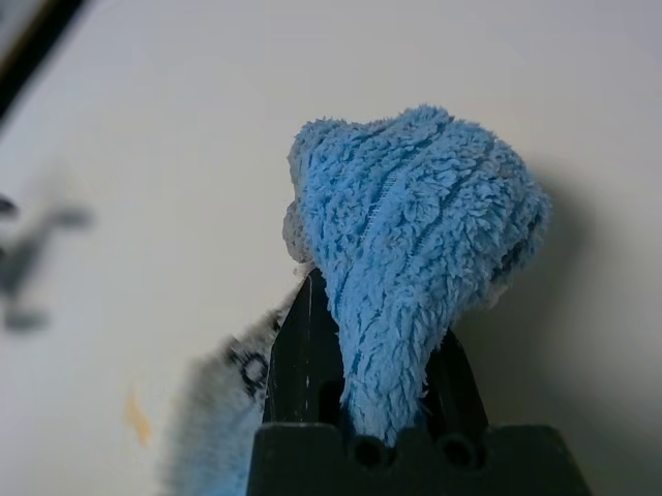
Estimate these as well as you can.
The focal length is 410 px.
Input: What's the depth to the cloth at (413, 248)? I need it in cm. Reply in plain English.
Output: The cloth at (413, 248) lies at roughly 8.1 cm from the camera.
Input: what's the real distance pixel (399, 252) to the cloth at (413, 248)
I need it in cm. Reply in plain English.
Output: Going straight from pixel (399, 252) to the cloth at (413, 248) covers 0.3 cm.
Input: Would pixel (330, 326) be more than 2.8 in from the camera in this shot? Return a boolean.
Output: True
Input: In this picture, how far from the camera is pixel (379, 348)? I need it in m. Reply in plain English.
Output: In camera coordinates, pixel (379, 348) has a depth of 0.075 m.
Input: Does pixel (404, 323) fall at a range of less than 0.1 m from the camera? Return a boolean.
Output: True
